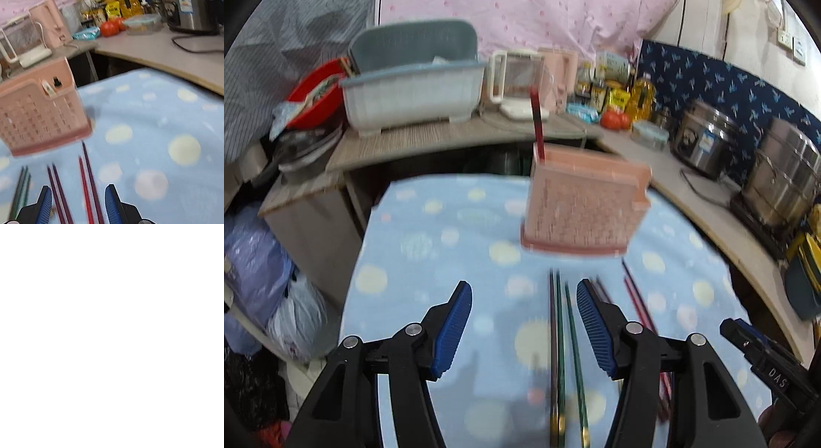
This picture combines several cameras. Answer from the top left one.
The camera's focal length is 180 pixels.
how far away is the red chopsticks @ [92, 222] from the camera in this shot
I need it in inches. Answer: 7.9in
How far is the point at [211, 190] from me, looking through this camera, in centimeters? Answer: 20.1cm
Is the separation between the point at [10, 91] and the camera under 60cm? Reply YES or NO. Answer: YES
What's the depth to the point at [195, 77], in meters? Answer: 0.389m
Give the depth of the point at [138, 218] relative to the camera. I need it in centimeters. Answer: 7.8cm
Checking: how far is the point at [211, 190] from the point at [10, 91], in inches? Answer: 13.1in
